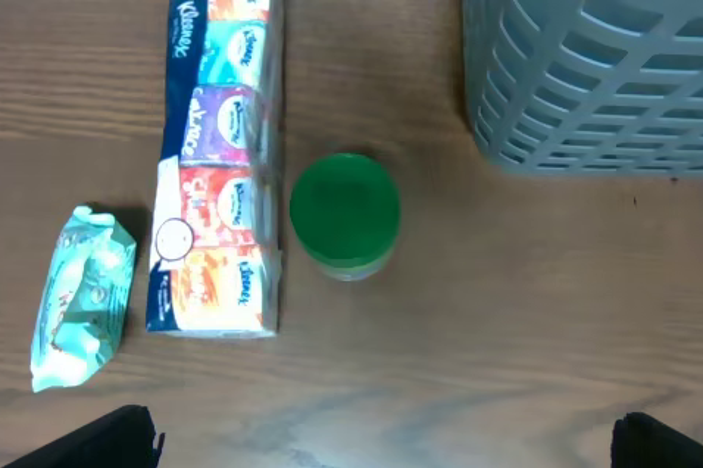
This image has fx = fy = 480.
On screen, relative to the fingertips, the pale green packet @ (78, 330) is higher.
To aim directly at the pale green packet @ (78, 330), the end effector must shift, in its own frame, down.
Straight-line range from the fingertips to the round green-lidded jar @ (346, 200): 20.1cm.
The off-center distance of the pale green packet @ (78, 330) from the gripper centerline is 19.4cm to the left.
